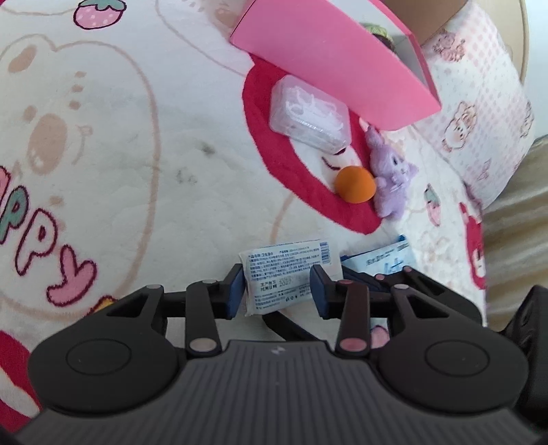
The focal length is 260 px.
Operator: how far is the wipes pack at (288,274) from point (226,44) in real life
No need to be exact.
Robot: My estimate is 25 centimetres.
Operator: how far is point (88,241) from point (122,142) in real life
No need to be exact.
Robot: My estimate is 7 centimetres.
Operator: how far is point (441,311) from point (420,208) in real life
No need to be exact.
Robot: My estimate is 36 centimetres.
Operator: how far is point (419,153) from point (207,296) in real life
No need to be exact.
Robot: My estimate is 48 centimetres.
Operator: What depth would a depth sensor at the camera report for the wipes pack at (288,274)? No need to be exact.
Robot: Roughly 15 centimetres from the viewpoint.
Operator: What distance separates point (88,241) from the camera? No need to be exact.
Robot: About 12 centimetres from the camera.
